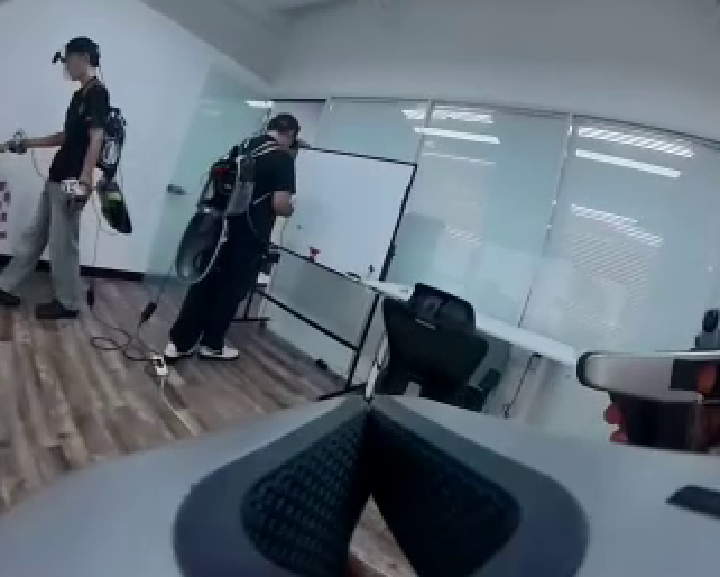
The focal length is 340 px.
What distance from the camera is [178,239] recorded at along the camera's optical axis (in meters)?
3.24

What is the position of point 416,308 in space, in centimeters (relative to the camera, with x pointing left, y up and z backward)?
(-24.3, -9.1, -147.0)

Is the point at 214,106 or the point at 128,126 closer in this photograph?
the point at 128,126

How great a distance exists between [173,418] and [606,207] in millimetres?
2715

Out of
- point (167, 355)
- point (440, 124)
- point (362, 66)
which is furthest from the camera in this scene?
point (362, 66)

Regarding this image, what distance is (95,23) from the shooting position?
5.880ft

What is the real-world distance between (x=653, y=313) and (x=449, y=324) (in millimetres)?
1383

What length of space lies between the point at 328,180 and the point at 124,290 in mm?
2105

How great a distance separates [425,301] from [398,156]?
63.49 inches

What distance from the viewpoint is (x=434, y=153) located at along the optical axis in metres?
2.42

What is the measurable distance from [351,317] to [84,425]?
1729 mm

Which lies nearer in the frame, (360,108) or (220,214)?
(220,214)

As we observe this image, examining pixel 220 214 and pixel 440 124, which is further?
pixel 440 124

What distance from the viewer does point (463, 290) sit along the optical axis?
2.29m

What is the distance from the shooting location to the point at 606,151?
1.75m

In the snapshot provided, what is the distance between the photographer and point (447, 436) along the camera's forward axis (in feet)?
0.28

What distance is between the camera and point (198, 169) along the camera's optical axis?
3117 millimetres

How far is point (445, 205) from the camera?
2365 mm

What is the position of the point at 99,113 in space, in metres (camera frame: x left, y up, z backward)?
(1.528, 0.956, -1.509)

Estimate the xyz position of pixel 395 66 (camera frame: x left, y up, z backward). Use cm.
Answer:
(-31.5, 193.7, -255.0)

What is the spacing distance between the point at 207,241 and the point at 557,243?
217.1 centimetres

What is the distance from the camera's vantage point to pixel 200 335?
2.16 m

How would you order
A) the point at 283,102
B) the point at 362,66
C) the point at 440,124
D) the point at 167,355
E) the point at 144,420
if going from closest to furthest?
the point at 144,420 → the point at 167,355 → the point at 440,124 → the point at 362,66 → the point at 283,102
